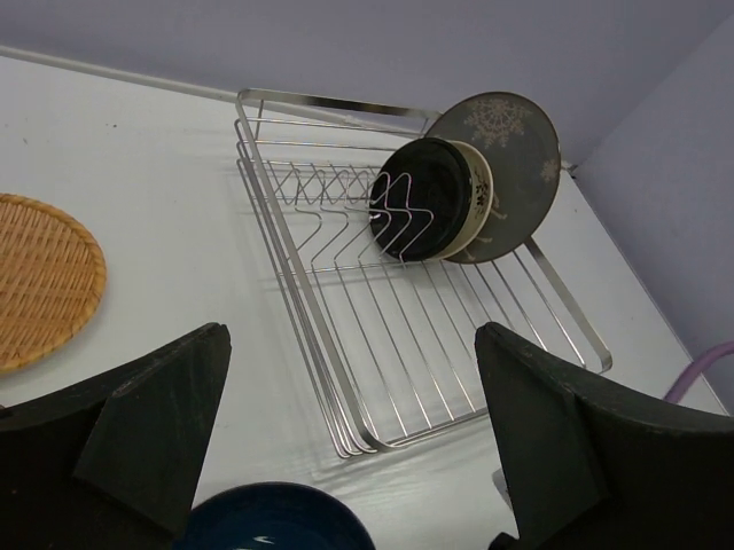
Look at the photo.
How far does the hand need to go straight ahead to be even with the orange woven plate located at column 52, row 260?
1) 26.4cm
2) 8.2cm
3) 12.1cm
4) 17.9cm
4
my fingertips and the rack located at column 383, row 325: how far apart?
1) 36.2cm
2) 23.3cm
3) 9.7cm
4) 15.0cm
1
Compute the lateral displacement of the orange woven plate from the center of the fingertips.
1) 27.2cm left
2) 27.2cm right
1
